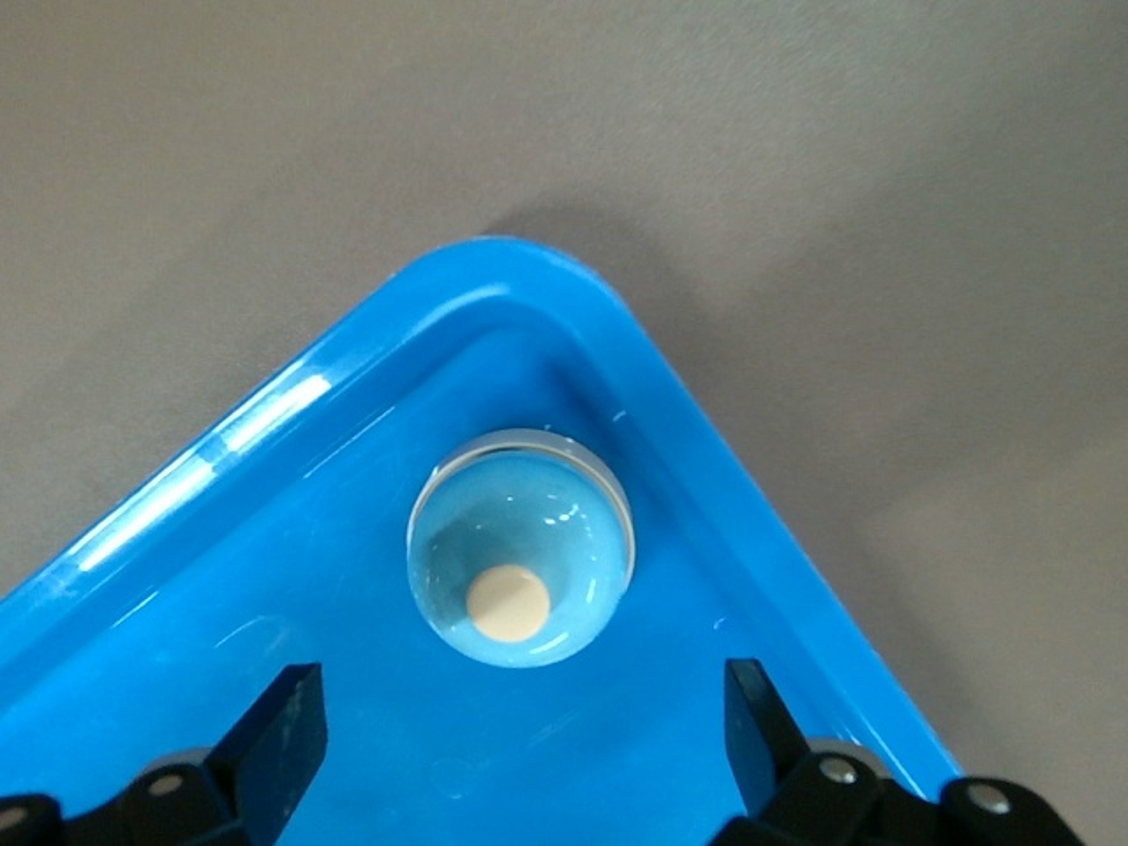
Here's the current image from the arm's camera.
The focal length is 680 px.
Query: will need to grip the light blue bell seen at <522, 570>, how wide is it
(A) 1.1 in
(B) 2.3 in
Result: B
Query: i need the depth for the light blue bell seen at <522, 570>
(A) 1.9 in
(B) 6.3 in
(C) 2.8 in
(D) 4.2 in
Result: B
